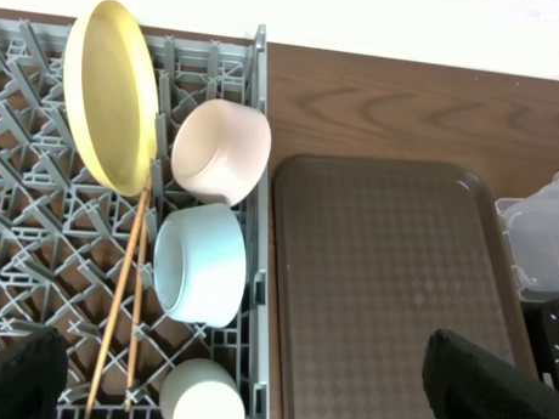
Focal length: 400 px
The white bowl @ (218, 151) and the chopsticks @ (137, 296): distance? 0.169 meters or so.
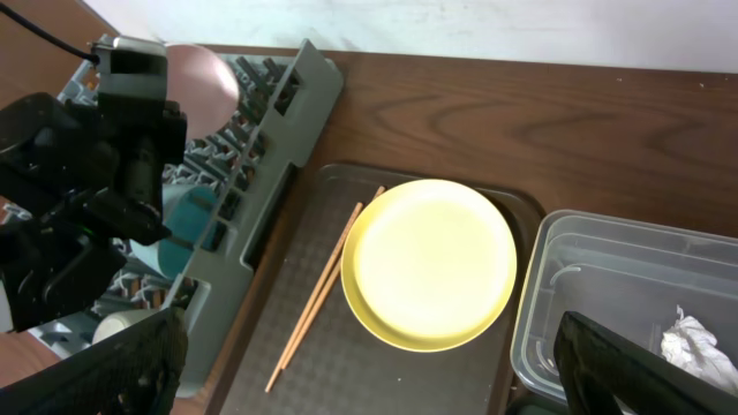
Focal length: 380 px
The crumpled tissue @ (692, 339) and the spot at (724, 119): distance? 0.228 meters or so.
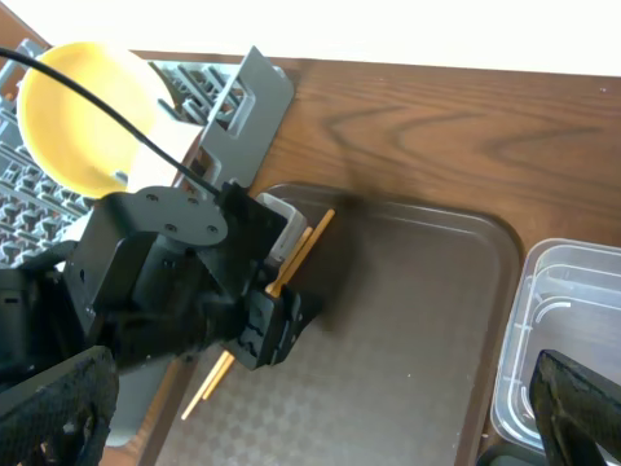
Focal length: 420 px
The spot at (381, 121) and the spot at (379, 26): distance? 0.108 meters or so.
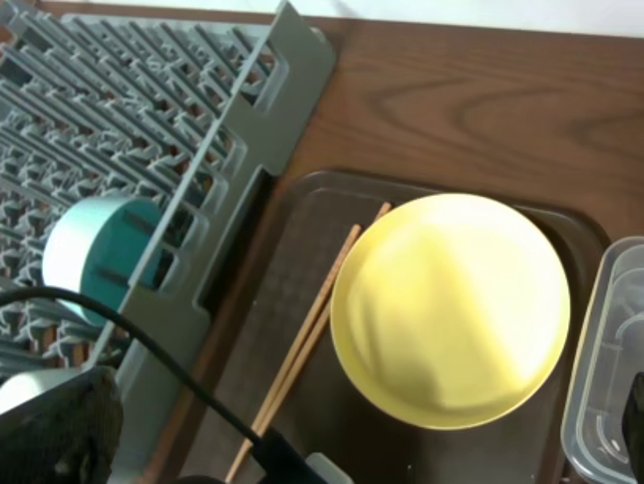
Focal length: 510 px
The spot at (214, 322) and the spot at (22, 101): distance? 0.485 meters or so.
